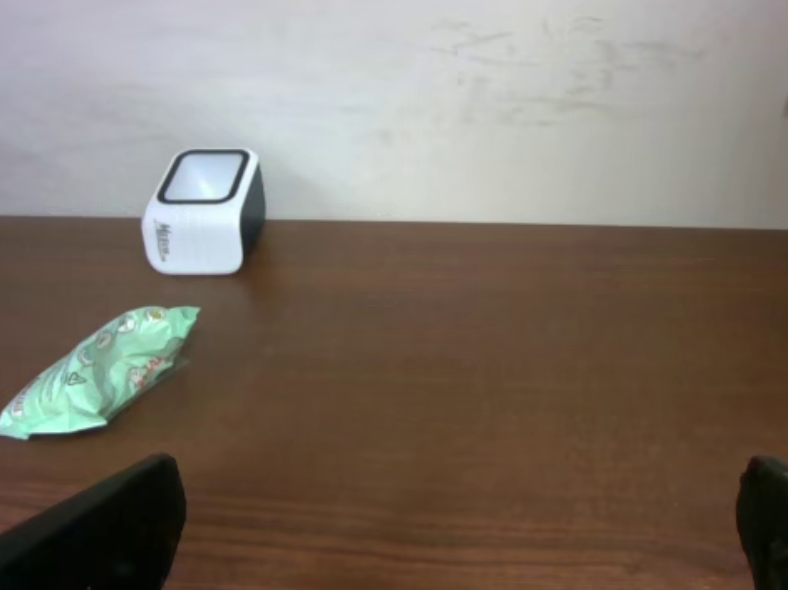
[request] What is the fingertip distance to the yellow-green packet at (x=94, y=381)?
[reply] 318 millimeters.
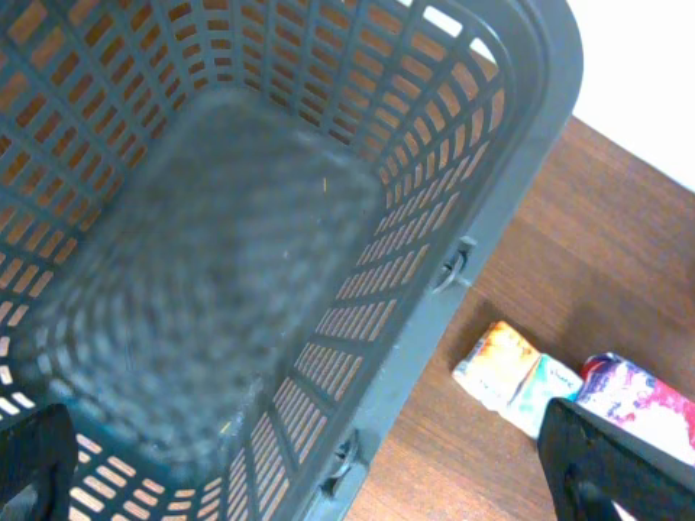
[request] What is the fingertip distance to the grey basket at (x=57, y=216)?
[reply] 381 millimeters.
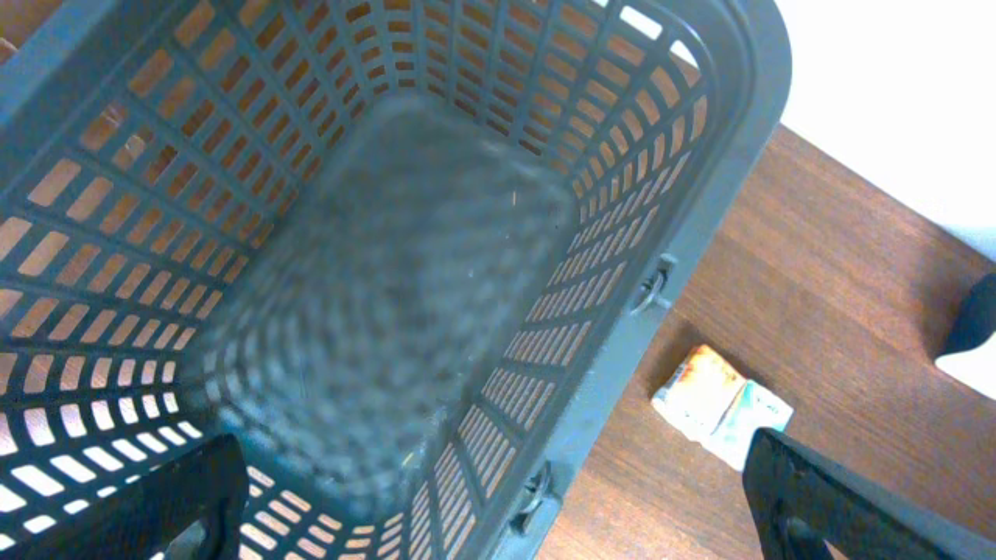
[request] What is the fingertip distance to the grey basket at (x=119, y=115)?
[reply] 296 millimeters.
